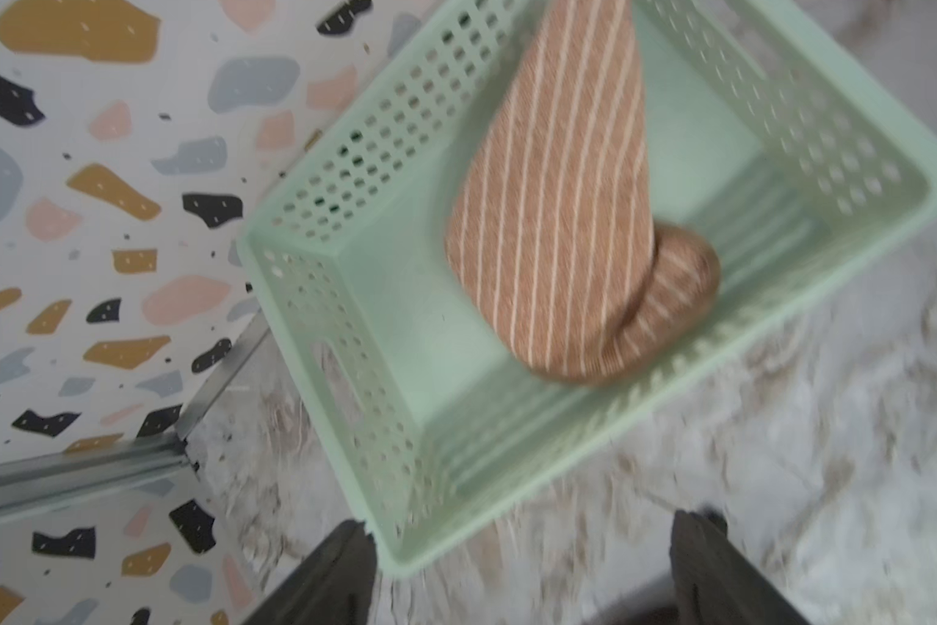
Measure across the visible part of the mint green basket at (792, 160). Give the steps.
True span ≈ 33.4 cm
Edge pixels: (288, 366), (806, 18)
Span in pixels = sqrt((806 - 288)^2 + (366 - 18)^2) = 624 px
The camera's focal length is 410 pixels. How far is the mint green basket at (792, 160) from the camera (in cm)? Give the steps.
Distance = focal length * true span / span in pixels = 410 * 33.4 / 624 = 21.9 cm
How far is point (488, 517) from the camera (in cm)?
22.0
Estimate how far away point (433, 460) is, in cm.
31.1
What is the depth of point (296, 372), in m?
0.268
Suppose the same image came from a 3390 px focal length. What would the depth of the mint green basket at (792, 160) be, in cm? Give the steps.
Distance = focal length * true span / span in pixels = 3390 * 33.4 / 624 = 181.5 cm
